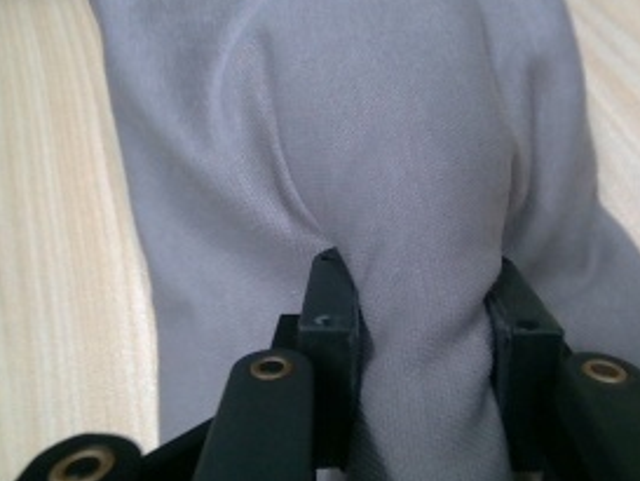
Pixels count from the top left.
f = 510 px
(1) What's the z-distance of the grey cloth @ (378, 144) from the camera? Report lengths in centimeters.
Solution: Depth: 8.7 cm.
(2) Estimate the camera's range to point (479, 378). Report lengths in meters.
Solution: 0.076 m, roughly.
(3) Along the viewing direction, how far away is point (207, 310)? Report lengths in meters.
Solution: It's roughly 0.131 m from the lens.
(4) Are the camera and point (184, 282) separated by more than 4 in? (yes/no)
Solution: Yes.
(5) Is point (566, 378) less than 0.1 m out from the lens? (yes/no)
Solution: Yes.
